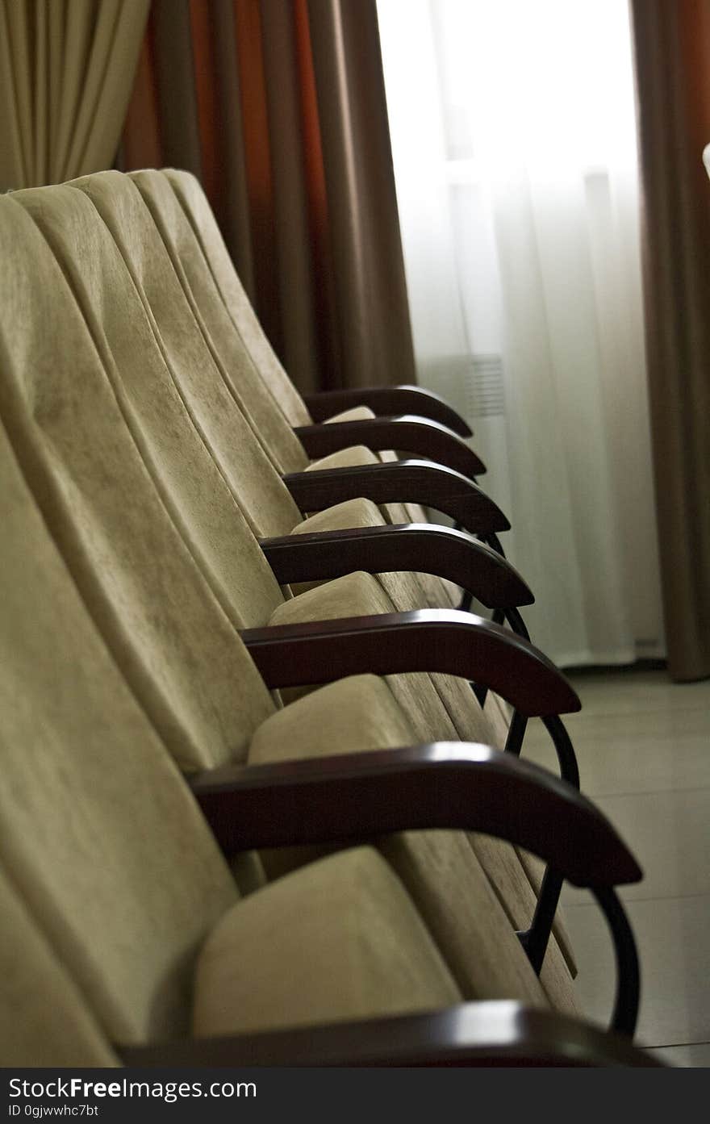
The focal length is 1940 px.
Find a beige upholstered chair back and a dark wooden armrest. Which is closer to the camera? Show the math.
Beige upholstered chair back: pixel (159, 406), depth: about 227.5 cm
Dark wooden armrest: pixel (415, 1041), depth: about 142.2 cm
Comparison: 142.2 < 227.5
Answer: dark wooden armrest
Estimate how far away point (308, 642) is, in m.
2.03
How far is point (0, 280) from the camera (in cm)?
175.0
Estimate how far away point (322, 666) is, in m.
2.03
